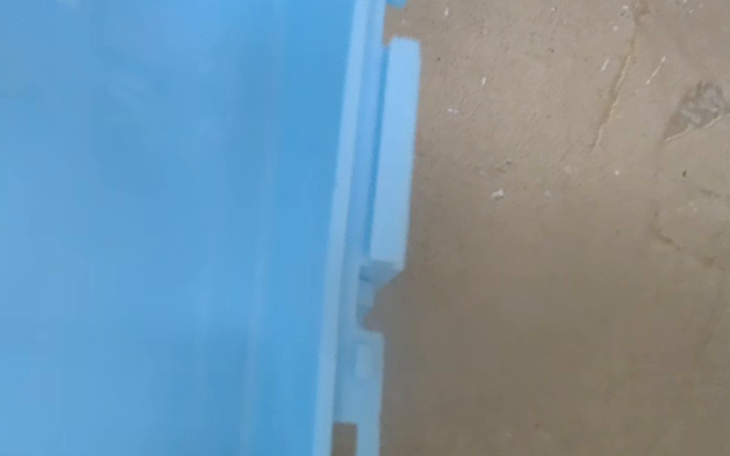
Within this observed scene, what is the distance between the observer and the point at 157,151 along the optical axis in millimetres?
158

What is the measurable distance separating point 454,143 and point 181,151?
3.15 inches

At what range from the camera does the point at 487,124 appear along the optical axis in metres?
0.187

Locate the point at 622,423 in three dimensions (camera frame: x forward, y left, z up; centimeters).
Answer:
(16.8, -7.3, -5.3)

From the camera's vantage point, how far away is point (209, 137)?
0.534ft

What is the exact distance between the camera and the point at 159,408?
0.452ft

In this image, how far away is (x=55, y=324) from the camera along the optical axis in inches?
5.41

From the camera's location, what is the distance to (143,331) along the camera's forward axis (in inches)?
5.62

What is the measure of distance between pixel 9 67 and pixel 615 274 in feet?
0.591

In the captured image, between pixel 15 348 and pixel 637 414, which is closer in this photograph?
pixel 15 348

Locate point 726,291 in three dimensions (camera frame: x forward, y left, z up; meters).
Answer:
(0.190, -0.110, -0.020)

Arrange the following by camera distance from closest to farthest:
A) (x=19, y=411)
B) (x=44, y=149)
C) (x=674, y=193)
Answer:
(x=19, y=411) < (x=44, y=149) < (x=674, y=193)

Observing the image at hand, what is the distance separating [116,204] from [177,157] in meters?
0.020

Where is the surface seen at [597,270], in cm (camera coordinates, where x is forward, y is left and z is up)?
(18.1, -6.8, -1.3)

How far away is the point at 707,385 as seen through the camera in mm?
178

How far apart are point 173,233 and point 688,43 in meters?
0.179

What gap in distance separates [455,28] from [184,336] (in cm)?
12.1

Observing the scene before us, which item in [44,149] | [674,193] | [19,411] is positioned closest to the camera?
[19,411]

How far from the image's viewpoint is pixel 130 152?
15.6 cm

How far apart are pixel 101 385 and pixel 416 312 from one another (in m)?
0.086

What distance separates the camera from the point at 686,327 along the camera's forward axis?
183 mm

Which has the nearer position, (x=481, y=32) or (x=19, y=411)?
(x=19, y=411)

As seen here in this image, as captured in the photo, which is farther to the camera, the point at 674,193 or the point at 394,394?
the point at 674,193
